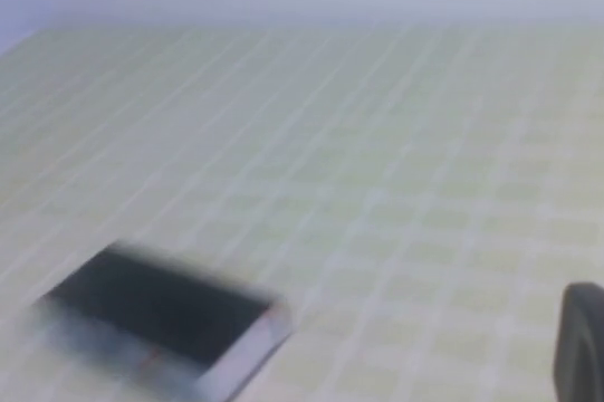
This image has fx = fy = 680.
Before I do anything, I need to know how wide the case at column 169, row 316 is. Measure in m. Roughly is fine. 0.08m.
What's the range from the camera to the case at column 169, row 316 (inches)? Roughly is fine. 18in.
